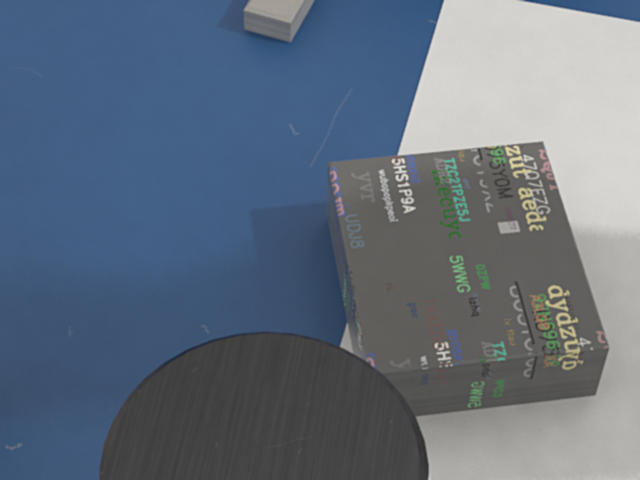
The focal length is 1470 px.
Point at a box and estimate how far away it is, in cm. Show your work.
Location: (465, 278)
Edges: (453, 150), (483, 408)
Apparent size = sqrt((483 - 453)**2 + (408 - 150)**2) = 260 px
Physical size ~ 8.7 cm
Distance = focal length * physical size / apparent size = 1470 * 8.7 / 260 = 49.2 cm
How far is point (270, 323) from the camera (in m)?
0.47
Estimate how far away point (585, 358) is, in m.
0.44
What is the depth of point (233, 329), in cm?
47.2
